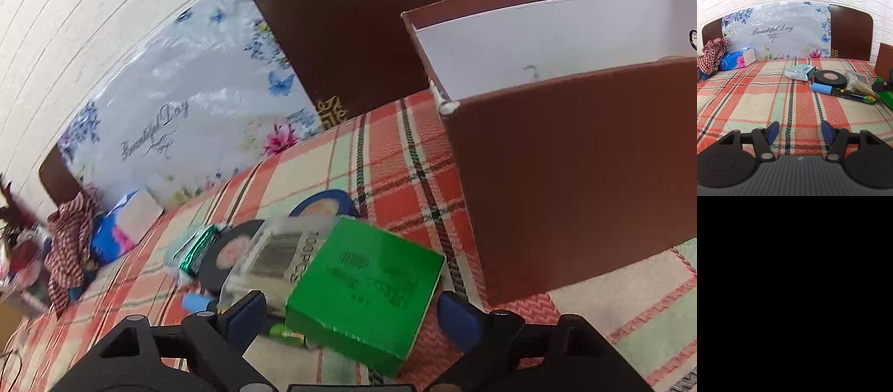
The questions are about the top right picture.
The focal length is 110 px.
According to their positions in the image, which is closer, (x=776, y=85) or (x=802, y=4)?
(x=776, y=85)

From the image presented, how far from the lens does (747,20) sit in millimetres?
359

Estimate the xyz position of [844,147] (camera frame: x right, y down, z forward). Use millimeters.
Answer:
(33, 34, 65)

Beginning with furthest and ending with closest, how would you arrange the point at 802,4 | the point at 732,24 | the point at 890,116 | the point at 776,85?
the point at 732,24, the point at 802,4, the point at 776,85, the point at 890,116

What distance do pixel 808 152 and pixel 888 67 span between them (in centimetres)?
31.4

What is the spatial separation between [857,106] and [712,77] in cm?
47.5

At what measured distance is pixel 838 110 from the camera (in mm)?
182

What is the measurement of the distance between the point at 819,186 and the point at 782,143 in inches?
3.97

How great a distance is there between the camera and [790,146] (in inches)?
5.17

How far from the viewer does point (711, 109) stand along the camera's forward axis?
0.194 meters

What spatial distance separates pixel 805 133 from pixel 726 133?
122mm

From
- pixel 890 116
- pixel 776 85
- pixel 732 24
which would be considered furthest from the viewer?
pixel 732 24

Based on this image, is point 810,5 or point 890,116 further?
point 810,5

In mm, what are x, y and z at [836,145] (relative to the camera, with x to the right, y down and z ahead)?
(28, 33, 70)

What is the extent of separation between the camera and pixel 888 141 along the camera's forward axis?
11.6cm

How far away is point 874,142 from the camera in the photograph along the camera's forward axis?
6.5 centimetres

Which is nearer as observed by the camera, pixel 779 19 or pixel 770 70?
pixel 770 70

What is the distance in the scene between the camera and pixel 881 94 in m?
0.174

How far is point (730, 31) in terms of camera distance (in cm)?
38.0

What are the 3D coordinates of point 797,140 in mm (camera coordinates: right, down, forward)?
(3, 55, 139)

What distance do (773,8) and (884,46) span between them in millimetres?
424

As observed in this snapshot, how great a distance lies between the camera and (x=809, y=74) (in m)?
0.262

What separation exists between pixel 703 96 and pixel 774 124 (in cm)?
26.3
